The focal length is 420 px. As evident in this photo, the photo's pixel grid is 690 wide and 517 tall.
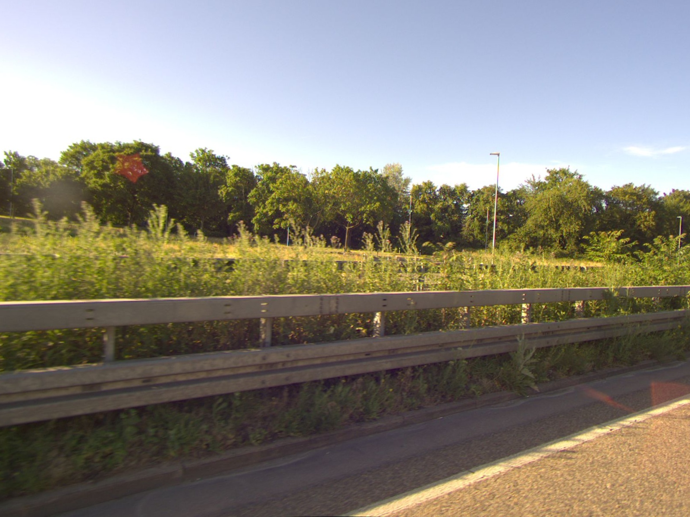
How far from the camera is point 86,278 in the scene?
12.0ft

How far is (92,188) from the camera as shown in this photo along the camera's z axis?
59798mm

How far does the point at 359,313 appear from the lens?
4.82 m

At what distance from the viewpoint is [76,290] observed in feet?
11.8

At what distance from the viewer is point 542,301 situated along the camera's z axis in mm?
6564

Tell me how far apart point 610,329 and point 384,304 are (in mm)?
4083

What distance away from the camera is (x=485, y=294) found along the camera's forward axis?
5315 millimetres

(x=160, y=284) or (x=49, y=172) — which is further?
(x=49, y=172)

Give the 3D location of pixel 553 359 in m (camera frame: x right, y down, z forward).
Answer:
(2.74, 1.27, 5.62)

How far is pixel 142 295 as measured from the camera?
11.0ft

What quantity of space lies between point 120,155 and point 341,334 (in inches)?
2600

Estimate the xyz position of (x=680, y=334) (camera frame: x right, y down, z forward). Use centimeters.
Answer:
(598, 130, 766)

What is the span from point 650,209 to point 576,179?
13.8 m

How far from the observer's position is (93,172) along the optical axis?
62.0m

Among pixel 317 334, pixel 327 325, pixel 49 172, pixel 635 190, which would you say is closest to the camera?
pixel 317 334

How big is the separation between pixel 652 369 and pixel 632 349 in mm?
639

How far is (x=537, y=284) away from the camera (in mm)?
6178

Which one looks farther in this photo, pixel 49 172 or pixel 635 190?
pixel 635 190

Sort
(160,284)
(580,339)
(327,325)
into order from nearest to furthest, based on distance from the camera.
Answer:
1. (160,284)
2. (327,325)
3. (580,339)

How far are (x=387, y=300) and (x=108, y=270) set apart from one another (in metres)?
2.70

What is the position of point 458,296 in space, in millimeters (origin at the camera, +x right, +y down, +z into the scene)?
(1336, 434, 5038)

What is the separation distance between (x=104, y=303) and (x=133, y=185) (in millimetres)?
65750

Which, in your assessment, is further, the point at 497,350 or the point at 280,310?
the point at 497,350
